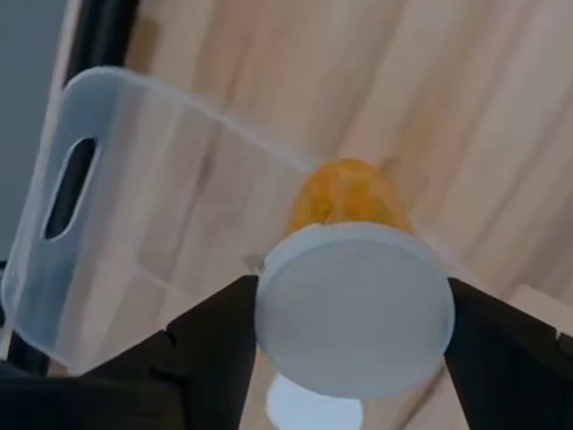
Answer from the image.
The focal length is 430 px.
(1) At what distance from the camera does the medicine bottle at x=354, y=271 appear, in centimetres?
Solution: approx. 8.8 centimetres
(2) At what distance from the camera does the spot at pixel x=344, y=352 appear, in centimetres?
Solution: approx. 9.3 centimetres
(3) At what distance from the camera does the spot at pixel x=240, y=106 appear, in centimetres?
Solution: approx. 23.7 centimetres
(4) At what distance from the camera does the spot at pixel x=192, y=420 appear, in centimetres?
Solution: approx. 6.4 centimetres
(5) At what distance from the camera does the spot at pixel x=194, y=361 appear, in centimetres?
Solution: approx. 6.5 centimetres
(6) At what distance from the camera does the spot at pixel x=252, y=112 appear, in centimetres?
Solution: approx. 23.6 centimetres
